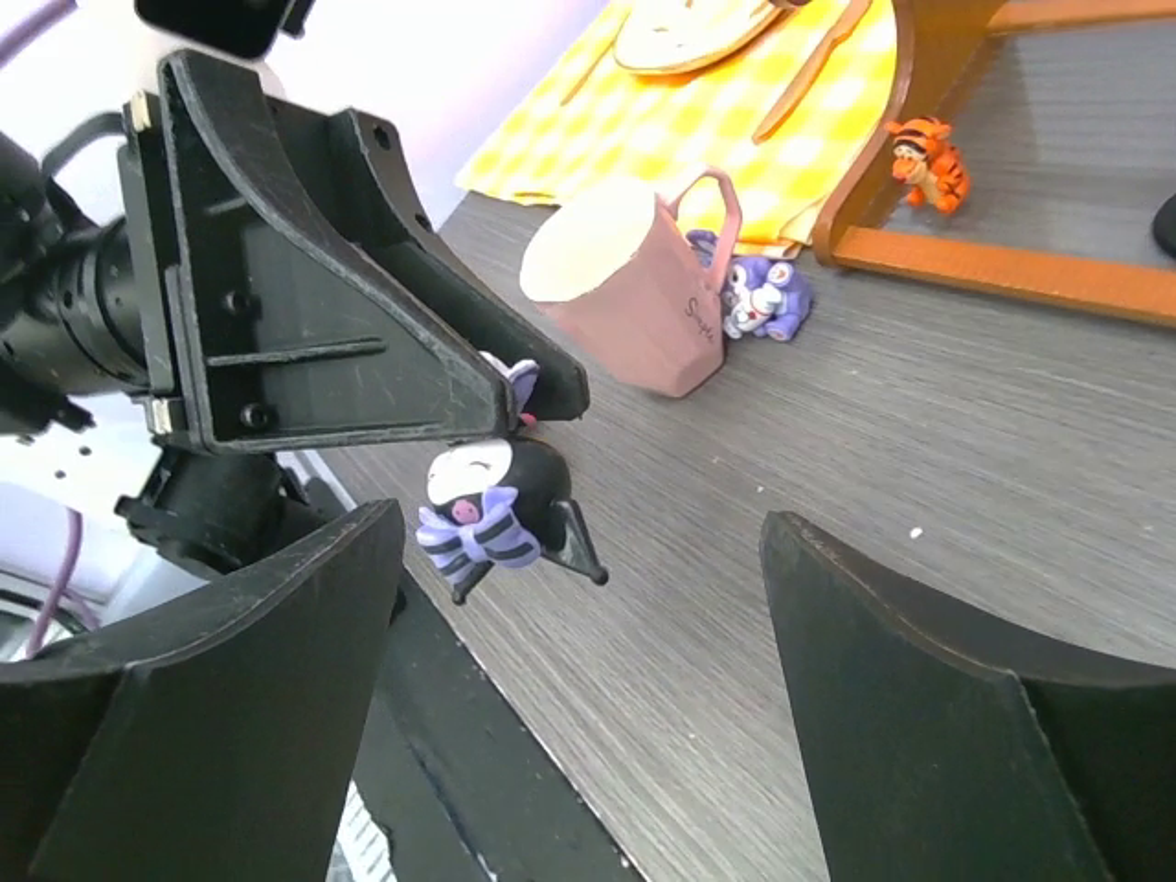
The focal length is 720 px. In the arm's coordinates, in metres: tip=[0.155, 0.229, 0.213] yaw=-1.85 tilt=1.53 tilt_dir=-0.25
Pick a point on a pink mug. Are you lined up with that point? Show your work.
Pink mug: pixel (614, 274)
Going straight down, the gripper lands at: (871, 741)
Offset right in the picture: about -0.042 m
Offset up in the picture: about 0.191 m
Picture right, in the arm's axes = (cos(yaw), sin(yaw)) = (cos(-1.85), sin(-1.85)) = (-0.276, -0.961)
Picture up, in the arm's axes = (-sin(yaw), cos(yaw)) = (0.961, -0.276)
Move = offset right * picture right + offset up * picture up = -0.042 * (-0.276, -0.961) + 0.191 * (0.961, -0.276) = (0.195, -0.012) m
Goal = tip + move = (0.155, 0.229) + (0.195, -0.012) = (0.350, 0.217) m
Length of the move = sqrt(0.195^2 + (-0.012)^2) = 0.195 m
Lined up (within 0.02 m)? 0.195 >= 0.02, so no
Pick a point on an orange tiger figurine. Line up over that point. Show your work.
Orange tiger figurine: pixel (928, 164)
Going straight down, the gripper lands at: (871, 741)
Offset right in the picture: about 0.099 m
Offset up in the picture: about 0.238 m
Picture right, in the arm's axes = (cos(yaw), sin(yaw)) = (cos(-1.85), sin(-1.85)) = (-0.276, -0.961)
Picture up, in the arm's axes = (-sin(yaw), cos(yaw)) = (0.961, -0.276)
Move = offset right * picture right + offset up * picture up = 0.099 * (-0.276, -0.961) + 0.238 * (0.961, -0.276) = (0.201, -0.161) m
Goal = tip + move = (0.155, 0.229) + (0.201, -0.161) = (0.356, 0.068) m
Length of the move = sqrt(0.201^2 + (-0.161)^2) = 0.258 m
Lined up before the move (within 0.02 m)? 0.258 >= 0.02, so no
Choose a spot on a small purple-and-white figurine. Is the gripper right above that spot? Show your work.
Small purple-and-white figurine: pixel (765, 293)
Going straight down, the gripper lands at: (871, 741)
Offset right in the picture: about 0.006 m (measured parallel to the ground, though from here the point appears left of the landing spot)
Offset up in the picture: about 0.219 m
Picture right, in the arm's axes = (cos(yaw), sin(yaw)) = (cos(-1.85), sin(-1.85)) = (-0.276, -0.961)
Picture up, in the arm's axes = (-sin(yaw), cos(yaw)) = (0.961, -0.276)
Move = offset right * picture right + offset up * picture up = 0.006 * (-0.276, -0.961) + 0.219 * (0.961, -0.276) = (0.209, -0.066) m
Goal = tip + move = (0.155, 0.229) + (0.209, -0.066) = (0.364, 0.163) m
Length of the move = sqrt(0.209^2 + (-0.066)^2) = 0.219 m
Lined up (within 0.02 m)? 0.219 >= 0.02, so no
